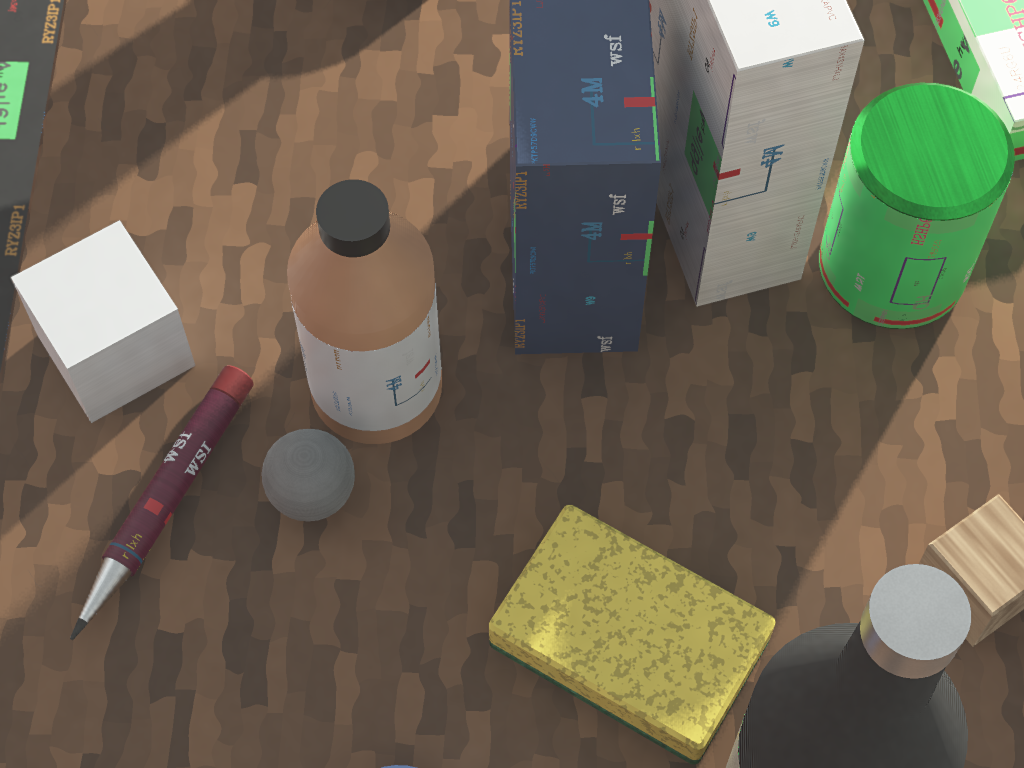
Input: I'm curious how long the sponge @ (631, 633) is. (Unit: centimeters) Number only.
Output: 11.0
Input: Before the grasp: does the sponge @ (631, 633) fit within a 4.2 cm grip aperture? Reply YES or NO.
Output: NO.
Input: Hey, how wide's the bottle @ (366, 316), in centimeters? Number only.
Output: 6.1
